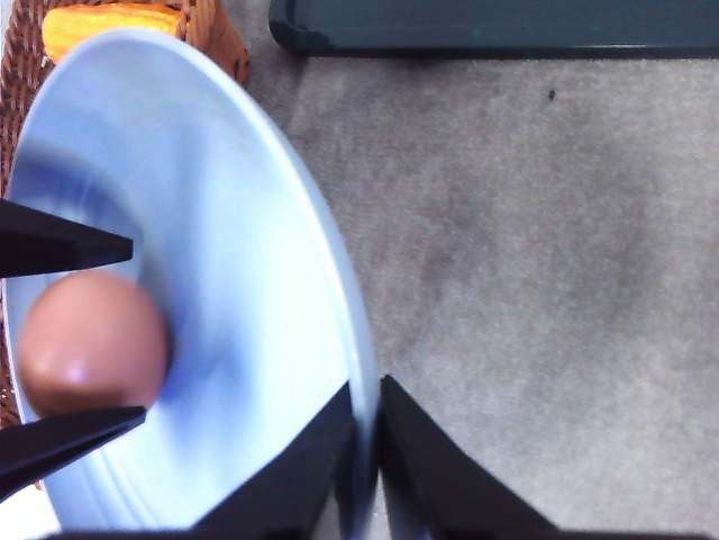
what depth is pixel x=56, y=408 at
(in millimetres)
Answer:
Estimated at 159 mm.
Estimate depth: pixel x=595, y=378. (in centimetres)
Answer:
18.8 cm or so.
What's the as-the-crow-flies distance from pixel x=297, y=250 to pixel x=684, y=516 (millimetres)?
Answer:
Somewhere around 156 mm.
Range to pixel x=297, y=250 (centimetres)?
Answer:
The depth is 13.4 cm.
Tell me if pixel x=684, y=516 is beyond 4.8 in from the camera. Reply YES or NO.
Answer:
YES.
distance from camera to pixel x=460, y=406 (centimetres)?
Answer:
Pixel x=460, y=406 sits about 21.3 cm away.
